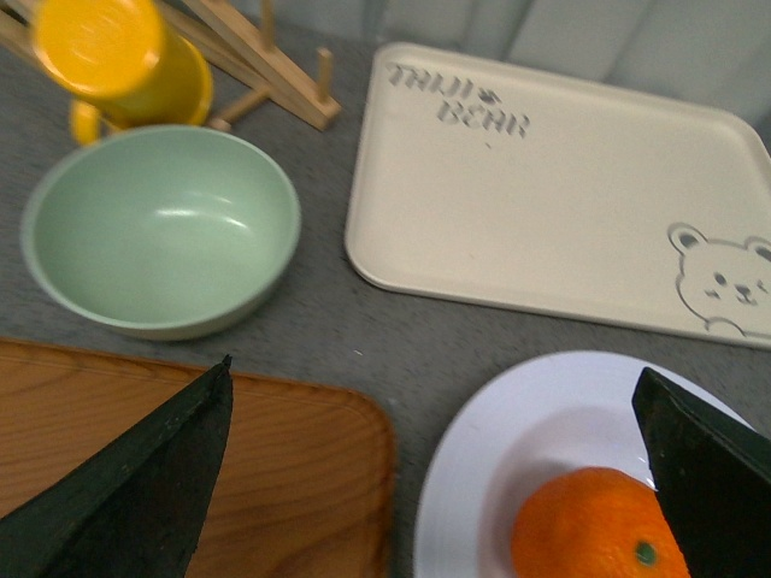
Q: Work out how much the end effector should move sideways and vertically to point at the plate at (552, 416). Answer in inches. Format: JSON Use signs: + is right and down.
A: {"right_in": 3.3, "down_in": 4.9}
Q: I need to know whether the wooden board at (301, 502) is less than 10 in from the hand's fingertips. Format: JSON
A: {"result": true}
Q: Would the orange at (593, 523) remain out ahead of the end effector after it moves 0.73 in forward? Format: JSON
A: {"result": true}
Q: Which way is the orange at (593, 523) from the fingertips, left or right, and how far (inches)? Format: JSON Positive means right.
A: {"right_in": 3.0}
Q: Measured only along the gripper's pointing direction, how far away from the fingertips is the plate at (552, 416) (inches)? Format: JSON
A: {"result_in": 4.7}
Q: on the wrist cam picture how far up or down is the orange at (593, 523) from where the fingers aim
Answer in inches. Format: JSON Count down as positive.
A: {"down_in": 4.4}
